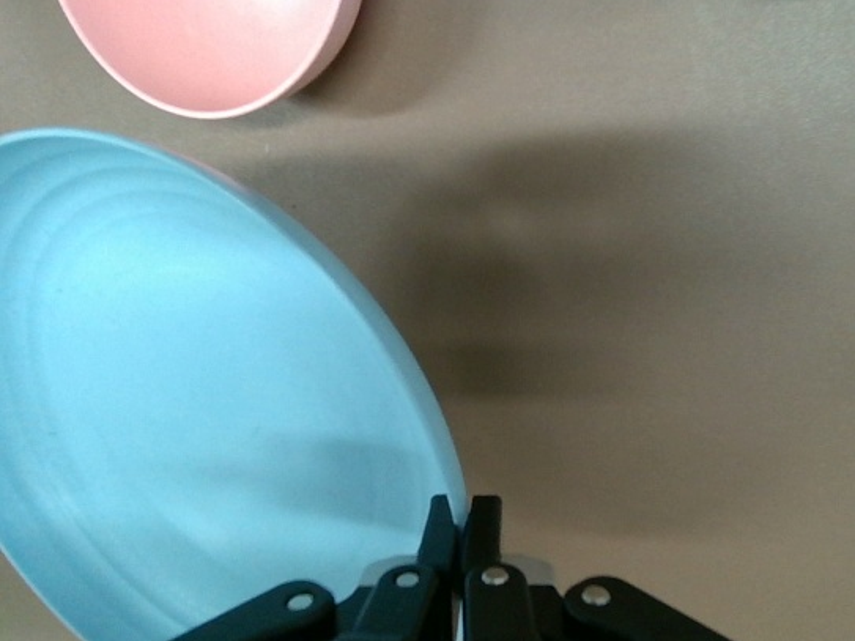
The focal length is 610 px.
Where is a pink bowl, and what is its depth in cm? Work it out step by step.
Pixel: (207, 10)
Edge pixels: (70, 21), (355, 21)
Size in pixels = 355 − 70 = 285 px
Actual size ≈ 12.0 cm
Distance from the camera = focal length × actual size ÷ size in pixels = 610 × 12.0 ÷ 285 = 25.7 cm
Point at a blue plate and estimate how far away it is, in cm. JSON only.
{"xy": [191, 397], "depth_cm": 18.9}
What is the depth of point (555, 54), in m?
0.26
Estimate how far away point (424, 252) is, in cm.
30.3
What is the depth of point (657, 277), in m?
0.28
